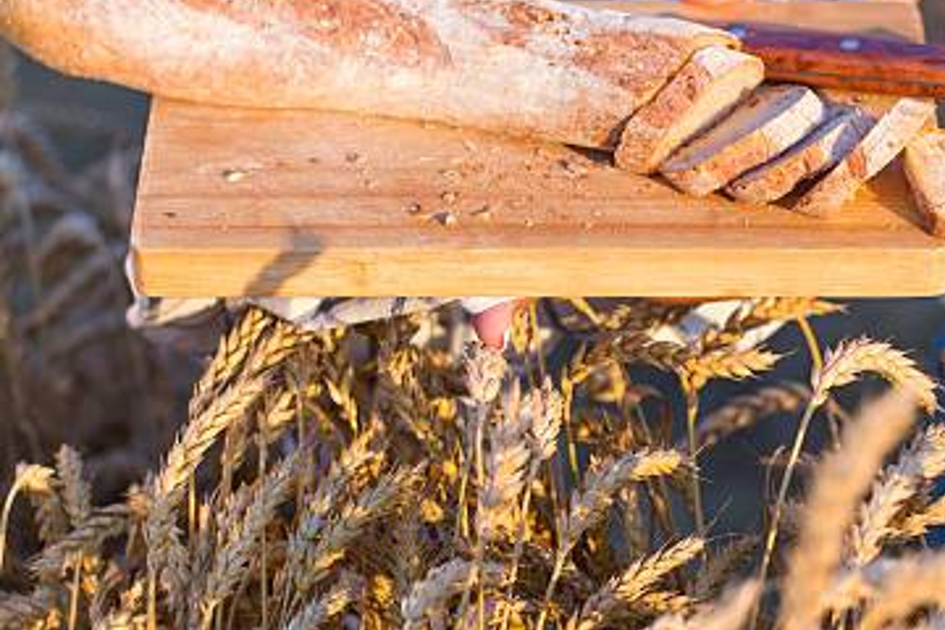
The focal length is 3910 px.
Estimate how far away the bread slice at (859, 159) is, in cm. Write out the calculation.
Edge pixels: (806, 213), (927, 101)
Real size: about 6.6 cm
Apparent size = sqrt((927 - 806)^2 + (213 - 101)^2) = 165 px
Depth = focal length * real size / apparent size = 3910 * 6.6 / 165 = 156.4 cm
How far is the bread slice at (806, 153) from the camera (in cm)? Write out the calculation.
Edge pixels: (745, 203), (870, 111)
Real size: about 6.3 cm
Apparent size = sqrt((870 - 745)^2 + (203 - 111)^2) = 155 px
Depth = focal length * real size / apparent size = 3910 * 6.3 / 155 = 158.9 cm
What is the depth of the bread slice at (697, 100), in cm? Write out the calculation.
Edge pixels: (615, 165), (745, 51)
Real size: about 7.1 cm
Apparent size = sqrt((745 - 615)^2 + (165 - 51)^2) = 173 px
Depth = focal length * real size / apparent size = 3910 * 7.1 / 173 = 160.5 cm
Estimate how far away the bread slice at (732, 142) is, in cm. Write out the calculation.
Edge pixels: (676, 190), (810, 90)
Real size: about 6.8 cm
Apparent size = sqrt((810 - 676)^2 + (190 - 90)^2) = 167 px
Depth = focal length * real size / apparent size = 3910 * 6.8 / 167 = 159.2 cm
